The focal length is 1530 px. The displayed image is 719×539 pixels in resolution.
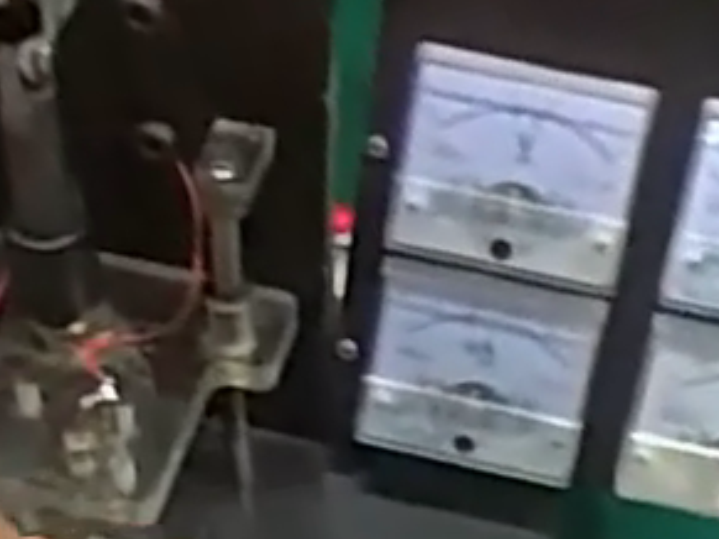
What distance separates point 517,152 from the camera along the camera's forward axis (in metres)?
0.410

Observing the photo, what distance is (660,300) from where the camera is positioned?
16.37 inches

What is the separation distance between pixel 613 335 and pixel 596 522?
0.107 meters

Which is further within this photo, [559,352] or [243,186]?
[559,352]

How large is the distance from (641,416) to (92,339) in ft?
0.508

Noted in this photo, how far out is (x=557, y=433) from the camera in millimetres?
437

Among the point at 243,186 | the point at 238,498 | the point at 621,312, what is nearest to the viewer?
the point at 243,186

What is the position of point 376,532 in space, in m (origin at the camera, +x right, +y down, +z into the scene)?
(0.005, 0.079, 0.464)

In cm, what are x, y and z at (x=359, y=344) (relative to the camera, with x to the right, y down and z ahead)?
(0.0, 2.2, 44.9)

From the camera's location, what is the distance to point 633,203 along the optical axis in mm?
411

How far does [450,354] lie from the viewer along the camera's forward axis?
44.1 centimetres

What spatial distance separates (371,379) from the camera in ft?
1.457

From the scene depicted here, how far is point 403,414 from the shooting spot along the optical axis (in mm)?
445

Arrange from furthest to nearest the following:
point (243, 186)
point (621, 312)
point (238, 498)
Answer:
point (238, 498), point (621, 312), point (243, 186)

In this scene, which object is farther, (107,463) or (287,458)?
(287,458)

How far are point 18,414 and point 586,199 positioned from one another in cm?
16.2

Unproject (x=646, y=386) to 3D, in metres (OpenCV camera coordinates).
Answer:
(0.081, 0.033, 0.430)

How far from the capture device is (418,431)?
0.446 meters

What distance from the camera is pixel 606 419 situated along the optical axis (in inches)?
17.21

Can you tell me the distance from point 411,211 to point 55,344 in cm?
10.2

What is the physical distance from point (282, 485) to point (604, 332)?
11.9 centimetres

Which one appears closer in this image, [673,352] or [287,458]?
[673,352]

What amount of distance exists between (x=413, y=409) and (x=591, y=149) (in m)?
0.094
